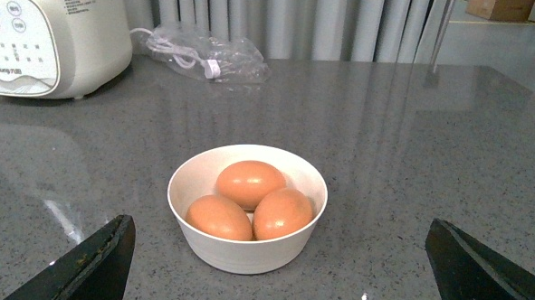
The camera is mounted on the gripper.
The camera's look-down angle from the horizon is 31°.
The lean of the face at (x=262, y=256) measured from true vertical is 13°.
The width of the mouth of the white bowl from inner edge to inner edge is 11.0 centimetres.
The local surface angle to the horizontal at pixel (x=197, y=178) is 70°.
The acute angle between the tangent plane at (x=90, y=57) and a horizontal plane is 89°.
